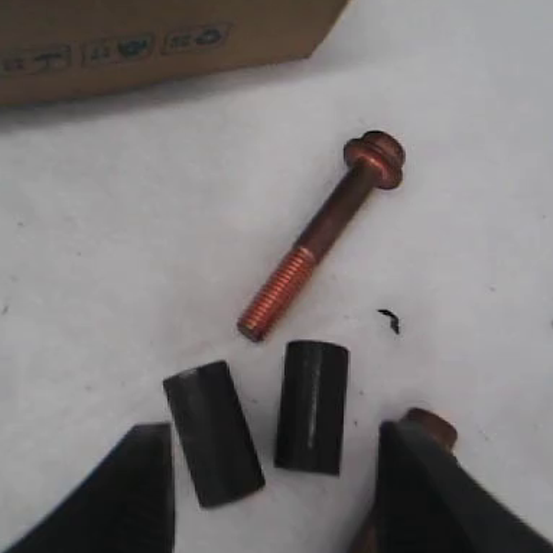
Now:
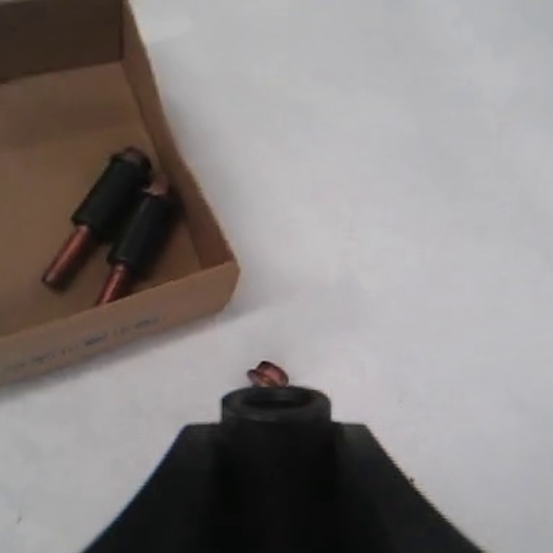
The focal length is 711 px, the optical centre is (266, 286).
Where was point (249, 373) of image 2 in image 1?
[347, 147]
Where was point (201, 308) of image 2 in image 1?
[289, 38]
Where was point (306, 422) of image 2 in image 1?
moved
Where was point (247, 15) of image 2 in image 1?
out of view
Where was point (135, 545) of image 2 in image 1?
on the gripper
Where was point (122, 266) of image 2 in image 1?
out of view
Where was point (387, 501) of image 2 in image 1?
on the gripper
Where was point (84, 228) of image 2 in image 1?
out of view
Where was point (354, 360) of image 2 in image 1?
[478, 156]
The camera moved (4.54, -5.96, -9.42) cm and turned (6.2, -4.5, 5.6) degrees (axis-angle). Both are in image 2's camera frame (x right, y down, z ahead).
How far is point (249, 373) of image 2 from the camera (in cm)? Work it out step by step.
Match in image 1: (347, 147)
Lens distortion: small
With the camera's turn undone = (347, 147) rotated by (-6.2, 4.5, -5.6) degrees = (392, 214)
Parallax in y = 214 - 373 = -159 px
Pixels from centre = 214 - 286 = -72 px
Depth = (focal length × move down - pixels from centre × move ahead) / parallax = (711 × (-5.96) - (-72) × (-9.42)) / (-159) = (-4237.56 - 678.24) / (-159) = -4915.8 / (-159) = 30.9 cm
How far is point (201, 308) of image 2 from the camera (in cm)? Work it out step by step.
Match in image 1: (289, 38)
Lens distortion: small
With the camera's turn undone = (289, 38) rotated by (-6.2, 4.5, -5.6) degrees = (323, 117)
Parallax in y = 117 - 308 = -191 px
Pixels from centre = 117 - 286 = -169 px
Depth = (focal length × move down - pixels from centre × move ahead) / parallax = (711 × (-5.96) - (-169) × (-9.42)) / (-191) = (-4237.56 - 1591.98) / (-191) = -5829.54 / (-191) = 30.5 cm
